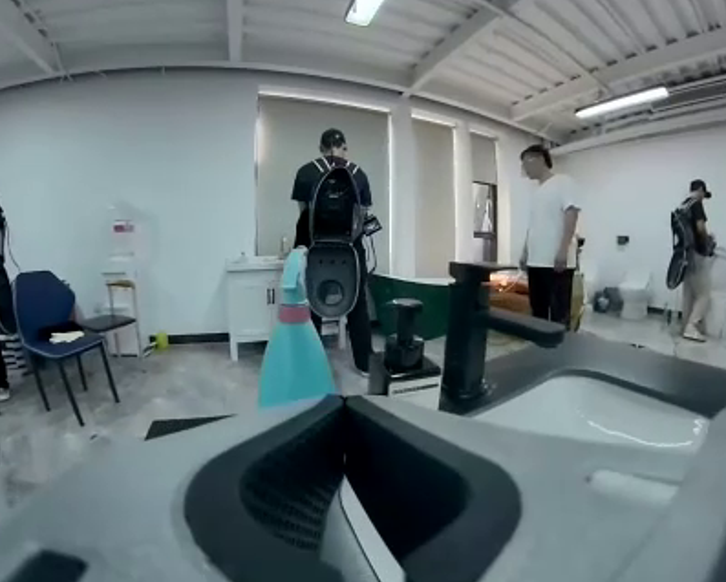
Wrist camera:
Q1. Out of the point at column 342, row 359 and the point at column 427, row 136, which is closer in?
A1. the point at column 342, row 359

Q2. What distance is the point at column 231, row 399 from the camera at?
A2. ~160 cm

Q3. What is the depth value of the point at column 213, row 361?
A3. ~208 cm

